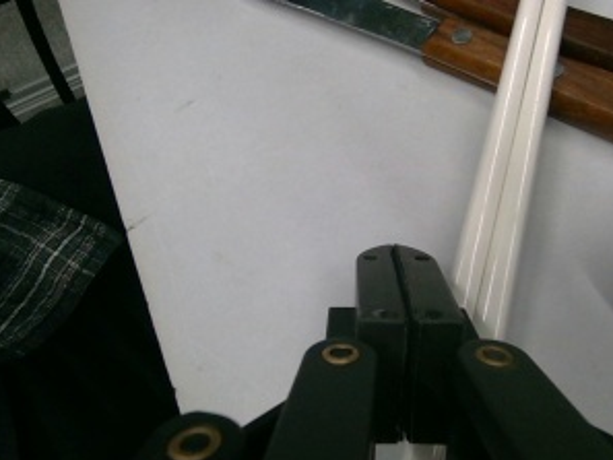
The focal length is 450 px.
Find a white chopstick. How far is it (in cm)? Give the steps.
Location: (490, 242)
Edges: (482, 160), (532, 170)
Size in the image = √((532 - 482)² + (170 - 160)²) = 51 px
Real size ≈ 1.2 cm
Depth = focal length · real size / size in the image = 450 · 1.2 / 51 = 10.6 cm
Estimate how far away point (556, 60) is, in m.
0.121
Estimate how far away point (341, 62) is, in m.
0.144
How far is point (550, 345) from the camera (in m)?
0.102
